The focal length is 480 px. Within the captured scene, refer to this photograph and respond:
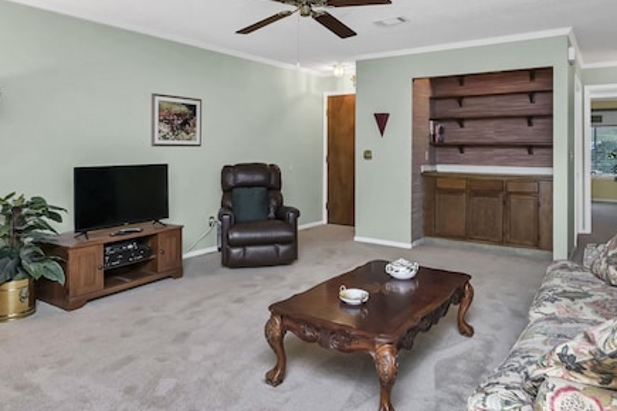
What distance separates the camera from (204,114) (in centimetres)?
549

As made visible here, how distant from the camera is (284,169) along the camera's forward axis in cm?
676

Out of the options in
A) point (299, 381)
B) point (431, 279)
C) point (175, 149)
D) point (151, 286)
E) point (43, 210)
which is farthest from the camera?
point (175, 149)

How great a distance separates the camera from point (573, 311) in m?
2.45

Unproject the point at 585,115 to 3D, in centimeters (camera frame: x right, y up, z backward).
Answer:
(386, 127, -667)

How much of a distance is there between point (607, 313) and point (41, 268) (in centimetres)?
357

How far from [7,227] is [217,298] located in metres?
1.63

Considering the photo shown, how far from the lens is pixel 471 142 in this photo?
616 centimetres

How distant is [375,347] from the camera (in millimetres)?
2163

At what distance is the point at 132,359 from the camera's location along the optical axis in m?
2.84

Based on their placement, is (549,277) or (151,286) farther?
(151,286)

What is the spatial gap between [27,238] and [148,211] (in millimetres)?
1038

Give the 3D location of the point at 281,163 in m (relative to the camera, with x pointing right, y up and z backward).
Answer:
(-0.38, 0.60, -6.70)

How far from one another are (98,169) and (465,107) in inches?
179

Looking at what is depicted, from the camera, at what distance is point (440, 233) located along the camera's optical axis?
623 centimetres

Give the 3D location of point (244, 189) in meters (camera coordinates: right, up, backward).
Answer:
(-0.72, 0.19, -5.37)

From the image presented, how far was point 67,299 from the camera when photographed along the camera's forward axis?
3.66 meters

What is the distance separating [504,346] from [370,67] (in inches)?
159

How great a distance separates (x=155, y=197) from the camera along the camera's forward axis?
181 inches

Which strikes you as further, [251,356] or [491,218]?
[491,218]

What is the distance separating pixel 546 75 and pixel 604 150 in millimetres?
7142

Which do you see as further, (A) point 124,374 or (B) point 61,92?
(B) point 61,92

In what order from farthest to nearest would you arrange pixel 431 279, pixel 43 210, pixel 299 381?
pixel 43 210 > pixel 431 279 > pixel 299 381
